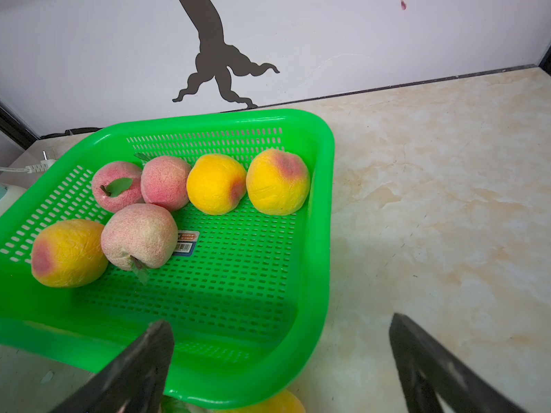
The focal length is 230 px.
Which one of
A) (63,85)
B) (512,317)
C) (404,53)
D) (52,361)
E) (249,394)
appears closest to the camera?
(249,394)

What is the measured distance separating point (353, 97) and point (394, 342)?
0.435 m

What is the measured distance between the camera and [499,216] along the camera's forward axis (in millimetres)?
253

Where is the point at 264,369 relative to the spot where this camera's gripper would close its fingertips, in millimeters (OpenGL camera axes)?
(-9, -45, -48)

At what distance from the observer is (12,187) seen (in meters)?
0.432

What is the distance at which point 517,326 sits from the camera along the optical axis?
19.8 cm

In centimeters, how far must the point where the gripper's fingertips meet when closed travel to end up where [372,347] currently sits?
16.0

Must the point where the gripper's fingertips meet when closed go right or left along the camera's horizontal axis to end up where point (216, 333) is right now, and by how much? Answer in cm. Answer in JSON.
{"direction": "left", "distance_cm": 6.4}

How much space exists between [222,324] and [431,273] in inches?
8.78

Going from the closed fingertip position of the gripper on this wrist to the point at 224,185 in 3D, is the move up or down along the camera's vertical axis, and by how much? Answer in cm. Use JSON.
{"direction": "up", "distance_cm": 7.3}

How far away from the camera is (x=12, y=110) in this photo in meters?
0.609

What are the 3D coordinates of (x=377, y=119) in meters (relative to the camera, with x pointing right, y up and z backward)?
(0.177, 0.140, -0.392)

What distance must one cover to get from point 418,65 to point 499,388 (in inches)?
18.54

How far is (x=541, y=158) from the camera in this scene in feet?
0.935

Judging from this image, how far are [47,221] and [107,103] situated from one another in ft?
1.256

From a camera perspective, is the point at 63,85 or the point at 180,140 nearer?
the point at 180,140

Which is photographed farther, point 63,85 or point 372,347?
point 63,85

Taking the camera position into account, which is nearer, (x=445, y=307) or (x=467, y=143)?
(x=445, y=307)

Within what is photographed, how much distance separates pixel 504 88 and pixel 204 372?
0.561m

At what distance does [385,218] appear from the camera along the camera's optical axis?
281 millimetres

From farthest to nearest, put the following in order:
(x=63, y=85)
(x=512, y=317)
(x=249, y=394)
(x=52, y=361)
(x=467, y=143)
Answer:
(x=63, y=85), (x=467, y=143), (x=52, y=361), (x=512, y=317), (x=249, y=394)

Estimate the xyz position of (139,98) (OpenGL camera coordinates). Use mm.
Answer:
(-318, 237, -543)

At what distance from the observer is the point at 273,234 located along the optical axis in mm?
301

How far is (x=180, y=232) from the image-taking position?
0.330 meters

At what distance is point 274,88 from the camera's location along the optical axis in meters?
0.493

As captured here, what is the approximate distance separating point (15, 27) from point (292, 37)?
1.830ft

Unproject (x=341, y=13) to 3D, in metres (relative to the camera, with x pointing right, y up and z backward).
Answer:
(0.116, 0.315, -0.392)
